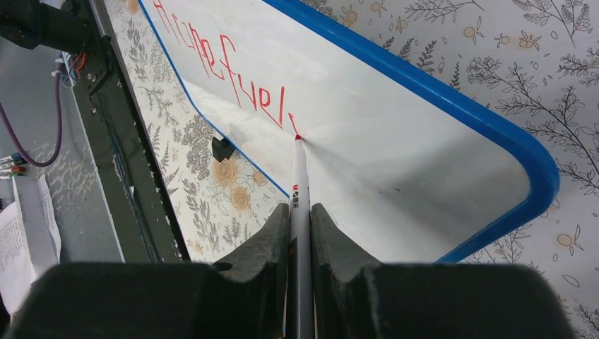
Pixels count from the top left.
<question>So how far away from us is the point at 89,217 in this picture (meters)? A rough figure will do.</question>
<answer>Approx. 0.52 m.</answer>
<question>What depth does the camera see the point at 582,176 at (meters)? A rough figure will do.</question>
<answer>Approx. 0.22 m.</answer>
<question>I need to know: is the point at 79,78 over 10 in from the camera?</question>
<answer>Yes.</answer>
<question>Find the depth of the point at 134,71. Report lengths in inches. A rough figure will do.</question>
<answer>Approx. 18 in.</answer>
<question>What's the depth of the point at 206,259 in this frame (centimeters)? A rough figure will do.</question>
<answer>Approx. 39 cm.</answer>
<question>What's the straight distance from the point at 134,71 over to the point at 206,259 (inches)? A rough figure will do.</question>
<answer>Approx. 12 in.</answer>
